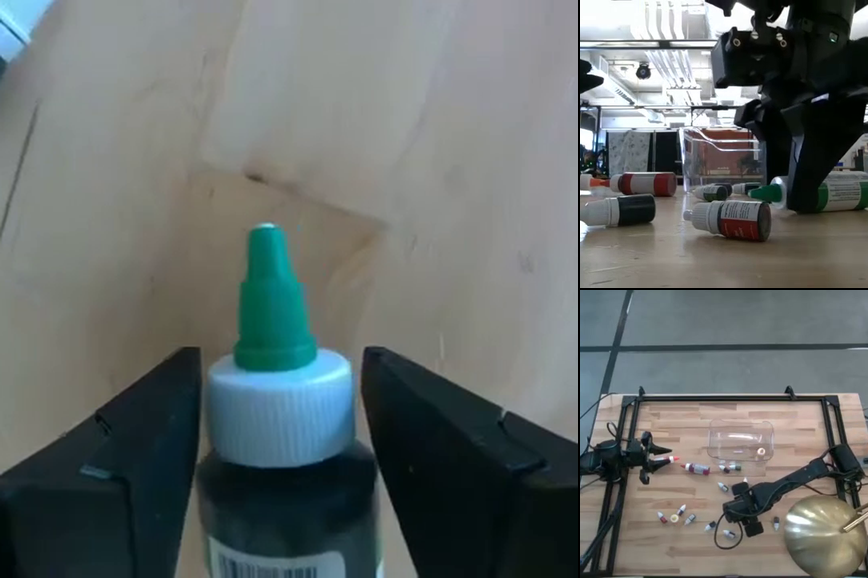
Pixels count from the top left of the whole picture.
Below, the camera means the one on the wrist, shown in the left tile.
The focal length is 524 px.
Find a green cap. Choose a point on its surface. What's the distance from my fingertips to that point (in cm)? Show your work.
Where the fingertips would meet: pixel (294, 377), depth ≈ 10.9 cm
Green cap: pixel (275, 347), depth ≈ 9.0 cm
Forward = object depth - fingertip depth = 9.0 - 10.9 = -1.9 cm
Right of the fingertips ≈ -0.5 cm
Down from the fingertips ≈ -0.8 cm
Total distance = √(forward² + right² + down²) = √((-1.9)² + (-0.5)² + (-0.8)²) = 2.1 cm
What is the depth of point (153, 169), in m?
0.11
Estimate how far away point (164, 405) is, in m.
0.08
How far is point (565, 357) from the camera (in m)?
0.12
